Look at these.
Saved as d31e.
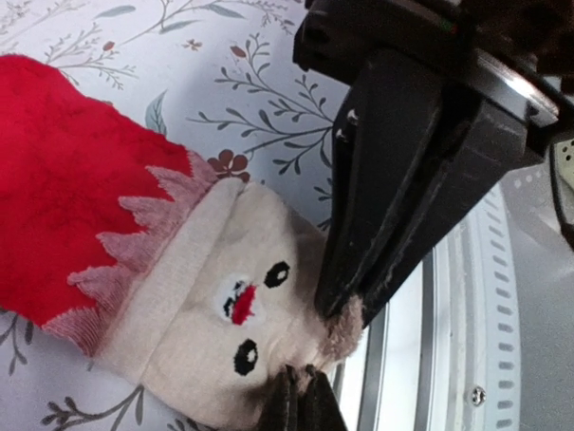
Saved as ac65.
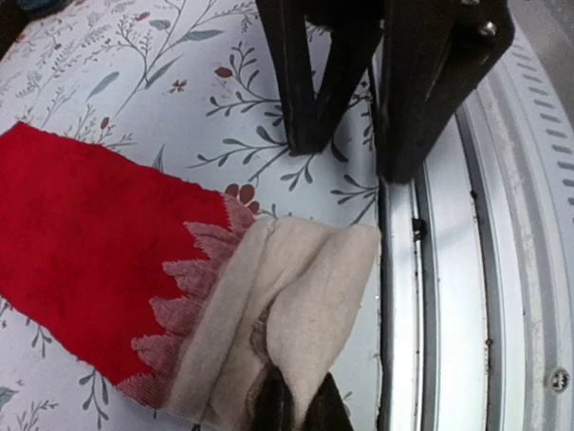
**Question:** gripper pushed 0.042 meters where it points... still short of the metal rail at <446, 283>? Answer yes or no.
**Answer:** No.

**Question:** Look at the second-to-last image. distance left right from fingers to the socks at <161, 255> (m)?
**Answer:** Left by 0.040 meters.

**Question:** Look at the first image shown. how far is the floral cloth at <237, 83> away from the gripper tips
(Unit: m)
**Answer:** 0.135 meters.

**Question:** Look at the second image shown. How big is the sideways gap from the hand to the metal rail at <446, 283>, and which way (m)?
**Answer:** Right by 0.056 meters.

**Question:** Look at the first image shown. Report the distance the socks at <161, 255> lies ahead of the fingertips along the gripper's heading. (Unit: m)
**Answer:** 0.012 meters.

